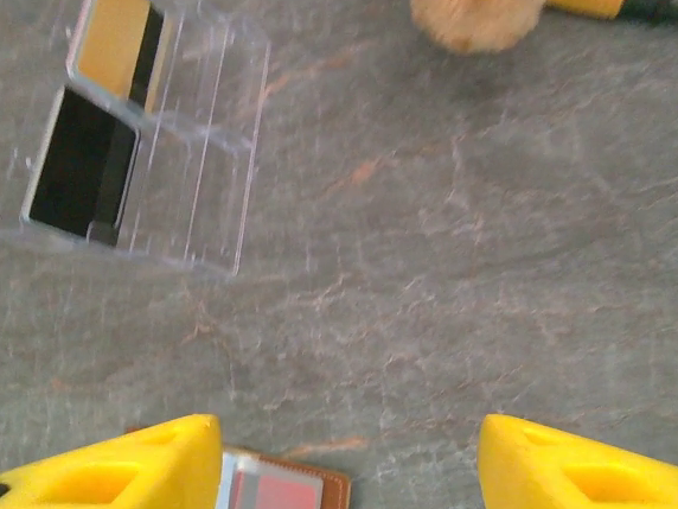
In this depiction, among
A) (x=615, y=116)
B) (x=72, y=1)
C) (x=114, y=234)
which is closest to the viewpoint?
(x=615, y=116)

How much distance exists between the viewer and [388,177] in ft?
0.993

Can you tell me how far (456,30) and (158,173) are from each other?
10.00 inches

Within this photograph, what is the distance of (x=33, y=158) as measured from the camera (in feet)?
1.419

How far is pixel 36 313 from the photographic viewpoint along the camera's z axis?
1.211 ft

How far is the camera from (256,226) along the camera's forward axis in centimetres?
32.5

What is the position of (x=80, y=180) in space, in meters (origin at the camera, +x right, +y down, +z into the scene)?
(-0.157, -0.044, 0.282)

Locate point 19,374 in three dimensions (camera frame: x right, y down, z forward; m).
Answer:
(-0.245, 0.092, 0.355)

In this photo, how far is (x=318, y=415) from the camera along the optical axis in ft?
0.879

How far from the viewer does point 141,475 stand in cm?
6.7

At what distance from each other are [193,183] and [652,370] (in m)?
0.317

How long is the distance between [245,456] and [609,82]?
30.9cm

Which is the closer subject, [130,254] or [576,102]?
[576,102]

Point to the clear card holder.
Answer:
(191, 135)

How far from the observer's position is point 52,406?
334 mm

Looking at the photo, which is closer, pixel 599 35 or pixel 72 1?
pixel 599 35

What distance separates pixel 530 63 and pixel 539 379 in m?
0.197

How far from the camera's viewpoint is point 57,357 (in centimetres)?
34.8
